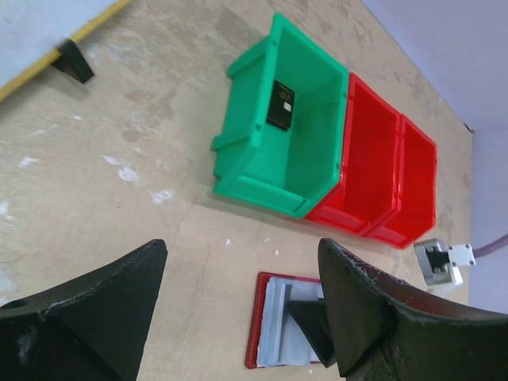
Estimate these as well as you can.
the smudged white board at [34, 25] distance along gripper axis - 14.7cm
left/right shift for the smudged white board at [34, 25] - 14.5cm left
